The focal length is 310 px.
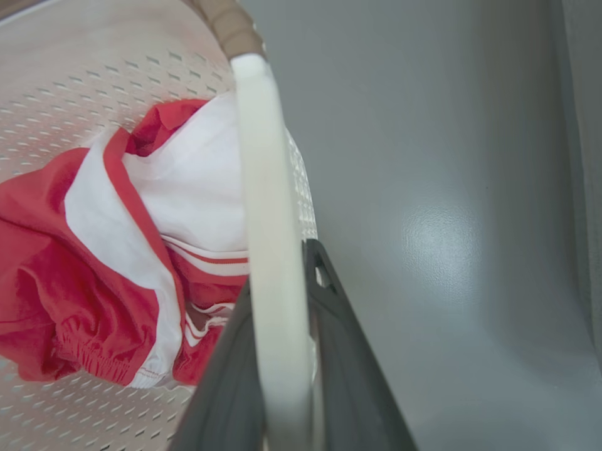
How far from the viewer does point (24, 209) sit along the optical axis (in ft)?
0.64

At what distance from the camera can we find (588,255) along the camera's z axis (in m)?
0.21

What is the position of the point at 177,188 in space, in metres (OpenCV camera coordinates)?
(-0.078, -0.024, 0.190)

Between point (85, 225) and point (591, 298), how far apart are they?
0.33m

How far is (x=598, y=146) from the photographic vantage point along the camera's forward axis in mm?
202

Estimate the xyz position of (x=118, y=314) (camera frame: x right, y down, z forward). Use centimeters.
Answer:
(-12.4, 6.0, 19.9)

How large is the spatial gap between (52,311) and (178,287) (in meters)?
0.09

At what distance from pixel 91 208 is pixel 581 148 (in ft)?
1.08

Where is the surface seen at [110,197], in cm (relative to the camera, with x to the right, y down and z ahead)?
(-11.8, -1.7, 18.2)

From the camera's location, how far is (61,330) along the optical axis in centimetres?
18.9

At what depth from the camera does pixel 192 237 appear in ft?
0.62

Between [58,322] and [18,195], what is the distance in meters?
0.09

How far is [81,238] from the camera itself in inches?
7.20

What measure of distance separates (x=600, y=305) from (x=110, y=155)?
32.0 cm

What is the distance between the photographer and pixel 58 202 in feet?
0.64

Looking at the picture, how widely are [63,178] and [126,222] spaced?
0.202ft

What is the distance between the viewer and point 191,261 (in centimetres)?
19.2

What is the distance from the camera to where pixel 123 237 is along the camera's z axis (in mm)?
186
